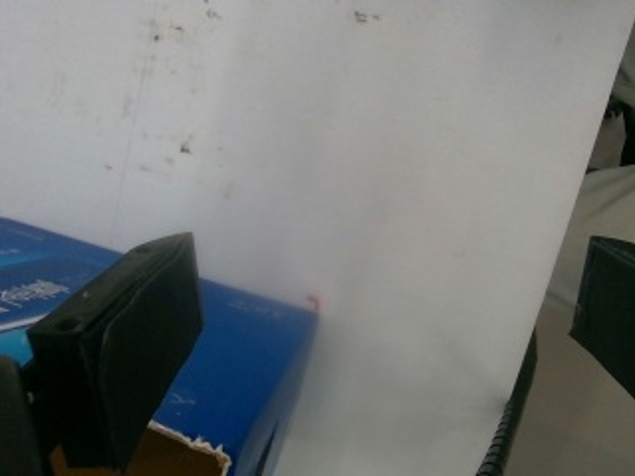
<question>Depth reading at pixel x=185, y=322 in cm?</question>
<answer>approx. 9.4 cm</answer>
<question>What's the range from the camera to pixel x=268, y=284 in cm?</question>
<answer>approx. 30.0 cm</answer>
<question>How far does the camera sit from pixel x=501, y=409 in cm?</question>
<answer>approx. 28.3 cm</answer>
<question>How far back from the lens is pixel x=118, y=375 in cm?</question>
<answer>approx. 6.9 cm</answer>
<question>Tell me how far into the scene pixel x=175, y=42 sits, measured from the camera. I need it in cm.</question>
<answer>approx. 29.4 cm</answer>
